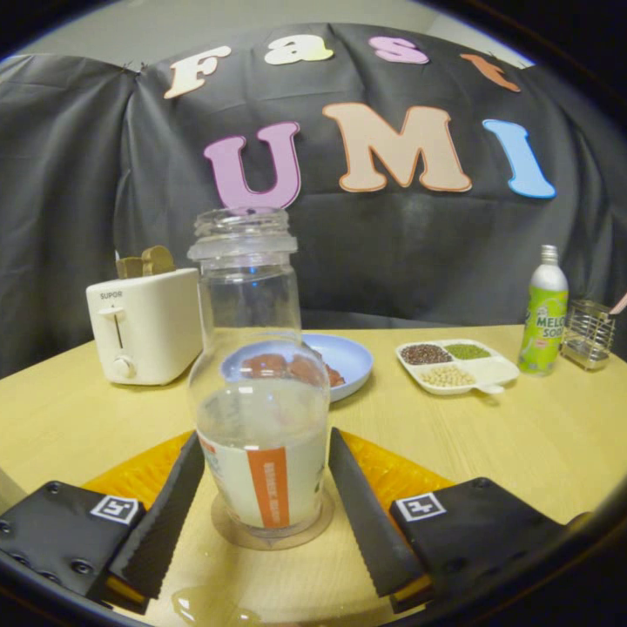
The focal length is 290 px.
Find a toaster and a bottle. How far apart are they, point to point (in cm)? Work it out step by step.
Toaster: pixel (144, 307), depth ≈ 33.1 cm
Bottle: pixel (256, 375), depth ≈ 9.9 cm
Offset in the image plane ≈ 16.0 cm
Depth offset = 33.1 − 9.9 = 23.2 cm
Straight-line distance = √(offset in the image plane² + depth offset²) = √(16.0² + 23.2²) = 28.2 cm
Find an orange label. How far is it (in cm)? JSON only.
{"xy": [264, 460], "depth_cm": 9.7}
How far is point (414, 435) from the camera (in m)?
0.210
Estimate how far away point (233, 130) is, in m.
0.649
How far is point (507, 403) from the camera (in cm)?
21.9
